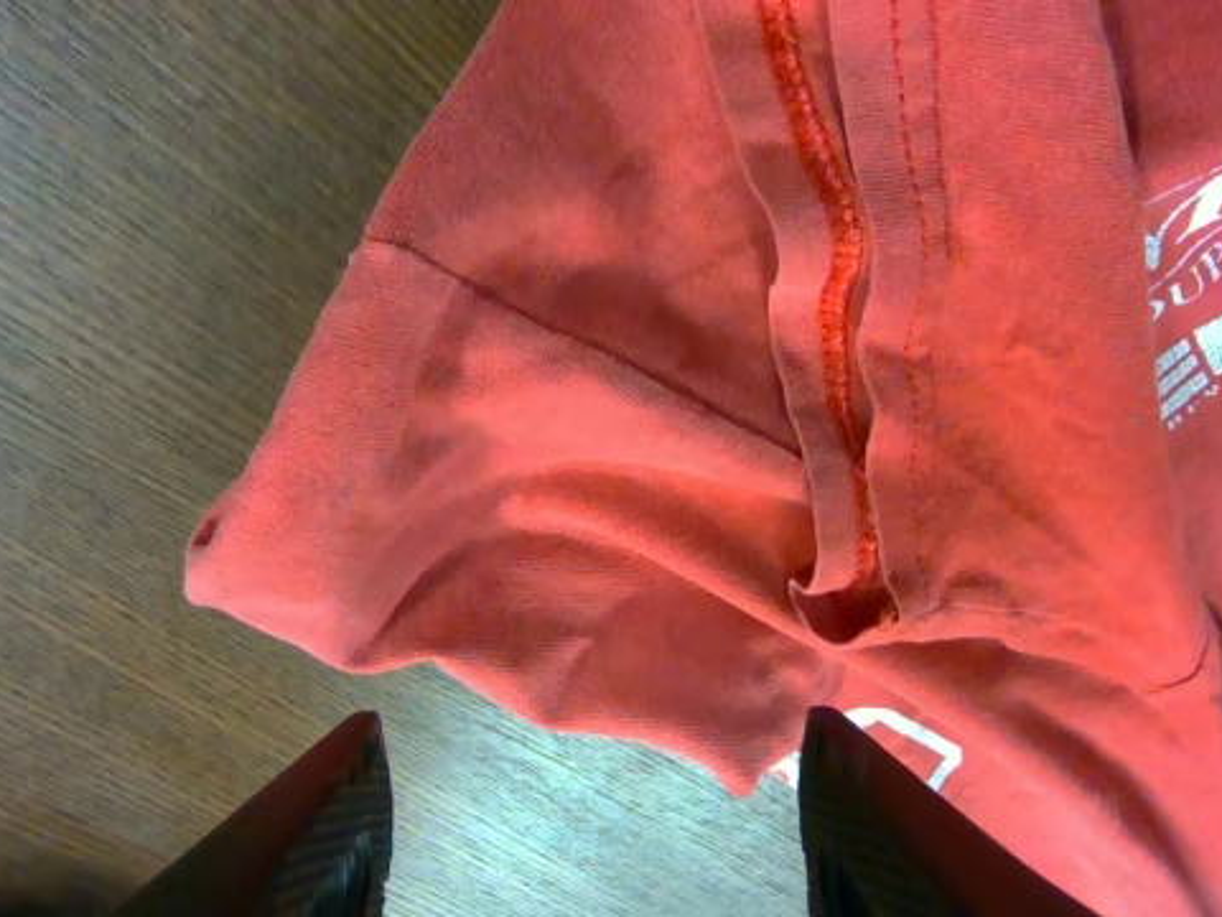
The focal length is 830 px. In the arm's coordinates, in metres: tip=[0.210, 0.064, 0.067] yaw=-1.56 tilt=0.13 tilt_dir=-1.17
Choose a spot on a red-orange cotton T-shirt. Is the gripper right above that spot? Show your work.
Red-orange cotton T-shirt: at (849, 390)
Where the gripper would land: (551, 486)
Error right in the image ≈ 0.057 m
Error up in the image ≈ 0.019 m
Image right, in the arm's axes = (cos(yaw), sin(yaw)) = (cos(-1.56), sin(-1.56)) = (0.011, -1.000)
Image up, in the arm's axes = (-sin(yaw), cos(yaw)) = (1.000, 0.011)
Move = error right * image right + error up * image up = 0.057 * (0.011, -1.000) + 0.019 * (1.000, 0.011) = (0.020, -0.057) m
Target = tip + move = (0.210, 0.064) + (0.020, -0.057) = (0.230, 0.007) m
Length of the move = sqrt(0.020^2 + (-0.057)^2) = 0.060 m
Lined up (within 0.02 m)? 0.060 >= 0.02, so no
